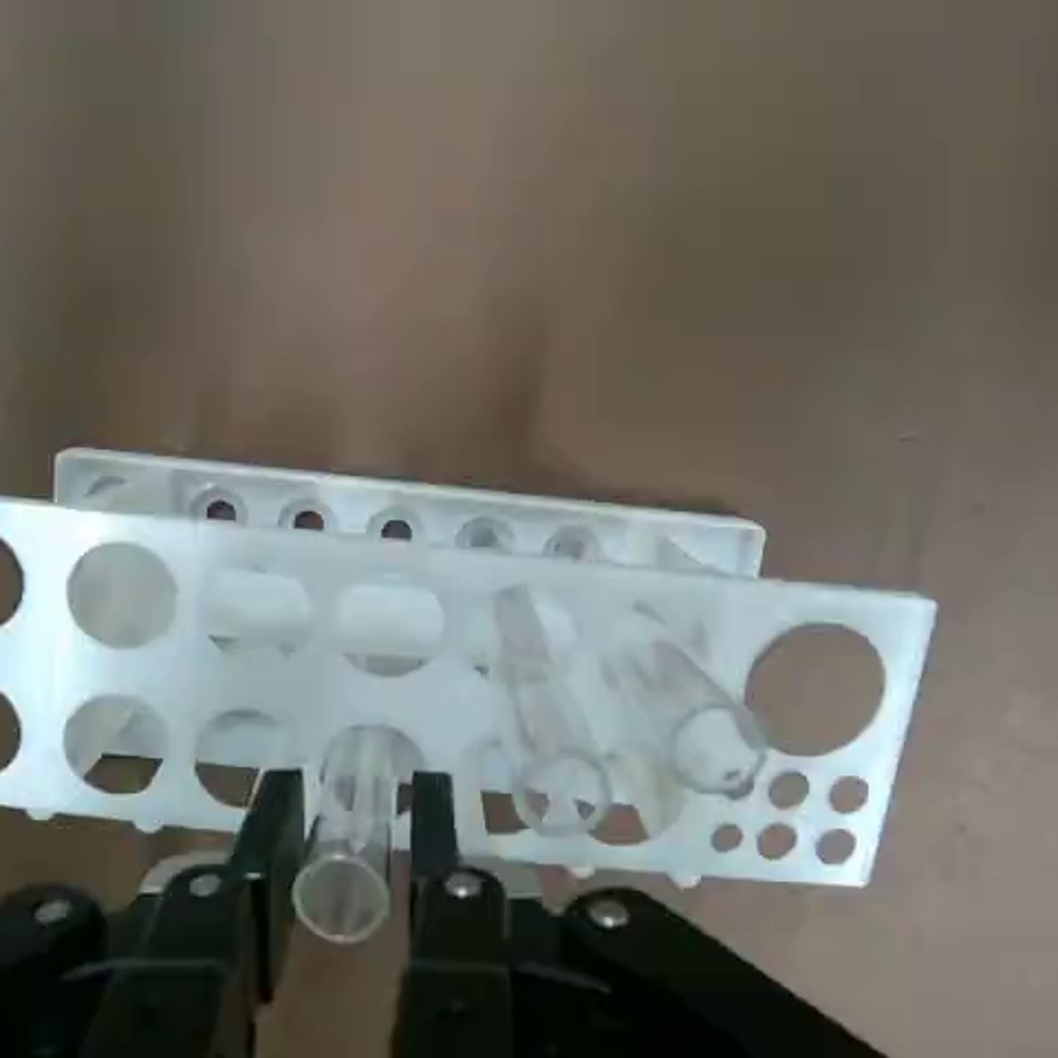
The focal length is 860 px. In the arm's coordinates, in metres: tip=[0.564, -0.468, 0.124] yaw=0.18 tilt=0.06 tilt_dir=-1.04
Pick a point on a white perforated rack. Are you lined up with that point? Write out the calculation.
White perforated rack: at (404, 664)
Going straight down, the gripper lands at: (359, 817)
Gap right in the image ~ 0.009 m
Gap up in the image ~ 0.020 m
Image right, in the arm's axes = (cos(yaw), sin(yaw)) = (cos(0.18), sin(0.18)) = (0.984, 0.179)
Image up, in the arm's axes = (-sin(yaw), cos(yaw)) = (-0.179, 0.984)
Move = gap right * image right + gap up * image up = 0.009 * (0.984, 0.179) + 0.020 * (-0.179, 0.984) = (0.005, 0.021) m
Goal = tip + move = (0.564, -0.468) + (0.005, 0.021) = (0.569, -0.447) m
Length of the move = sqrt(0.005**2 + 0.021**2) = 0.022 m
Lined up (within 0.02 m)? 0.022 >= 0.02, so no
